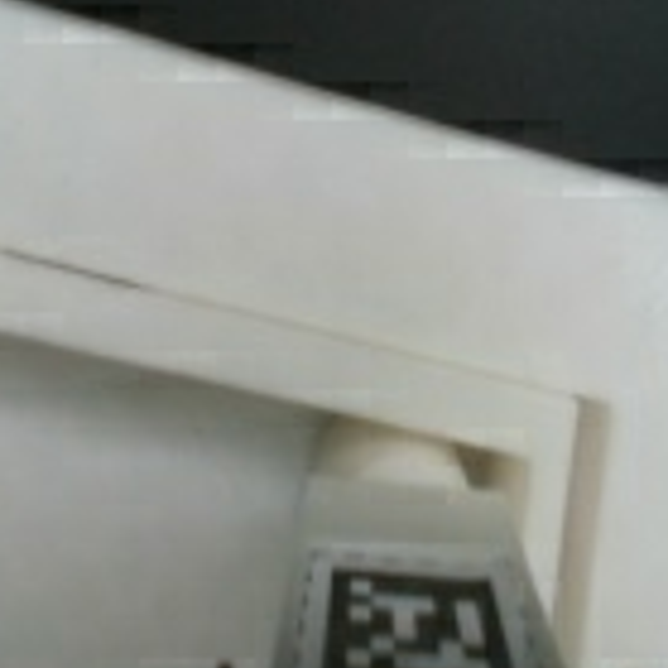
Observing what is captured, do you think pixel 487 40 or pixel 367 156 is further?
pixel 487 40

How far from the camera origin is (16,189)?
11.3 cm

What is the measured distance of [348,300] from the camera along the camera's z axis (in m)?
0.116

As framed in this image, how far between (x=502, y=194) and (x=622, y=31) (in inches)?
1.72

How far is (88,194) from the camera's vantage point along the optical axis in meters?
0.113

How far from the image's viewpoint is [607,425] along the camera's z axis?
0.394 ft

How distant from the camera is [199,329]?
11.6cm

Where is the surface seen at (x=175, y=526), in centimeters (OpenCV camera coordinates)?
(-3.0, 2.1, 14.8)

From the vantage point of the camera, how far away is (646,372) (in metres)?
0.119

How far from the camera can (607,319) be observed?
118 millimetres

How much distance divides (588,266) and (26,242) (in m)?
0.085

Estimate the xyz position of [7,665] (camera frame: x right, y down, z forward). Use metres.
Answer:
(-0.062, 0.036, 0.149)

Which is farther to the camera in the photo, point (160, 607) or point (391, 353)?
point (160, 607)

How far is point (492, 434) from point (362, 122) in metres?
0.035

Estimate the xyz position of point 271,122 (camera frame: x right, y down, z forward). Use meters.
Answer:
(-0.009, -0.018, 0.113)

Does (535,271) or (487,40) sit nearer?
(535,271)

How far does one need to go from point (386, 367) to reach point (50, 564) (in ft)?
0.235

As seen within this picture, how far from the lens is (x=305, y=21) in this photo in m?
0.139

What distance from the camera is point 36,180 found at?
0.113 m

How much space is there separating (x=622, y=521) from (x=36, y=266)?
0.308 ft

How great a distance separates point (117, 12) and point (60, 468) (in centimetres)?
4.9
